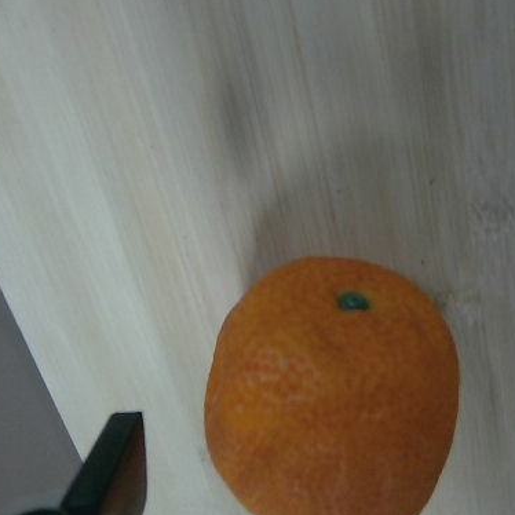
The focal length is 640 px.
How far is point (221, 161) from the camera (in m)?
0.203
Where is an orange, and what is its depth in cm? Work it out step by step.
Location: (332, 387)
Edges: (210, 376), (454, 424)
Span in the image = sqrt((454 - 210)^2 + (424 - 376)^2) = 249 px
True span ≈ 7.2 cm
Distance = focal length * true span / span in the image = 640 * 7.2 / 249 = 18.5 cm
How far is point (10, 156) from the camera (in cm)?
21.9
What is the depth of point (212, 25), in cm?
18.6
